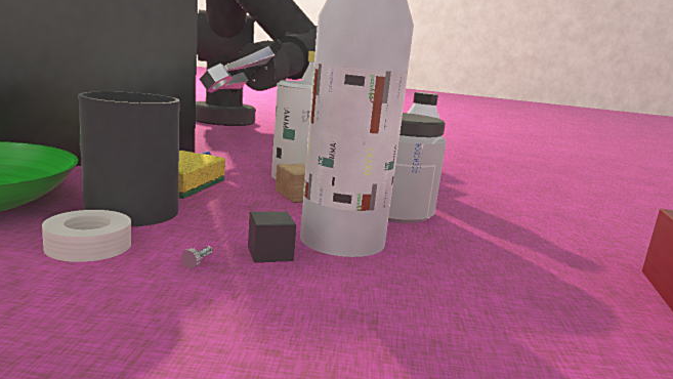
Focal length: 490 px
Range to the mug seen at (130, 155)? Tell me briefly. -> About 16.0 in from the camera.
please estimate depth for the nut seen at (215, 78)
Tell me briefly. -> It's about 27.5 in away.
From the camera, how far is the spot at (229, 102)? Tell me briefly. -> Around 39.7 in.
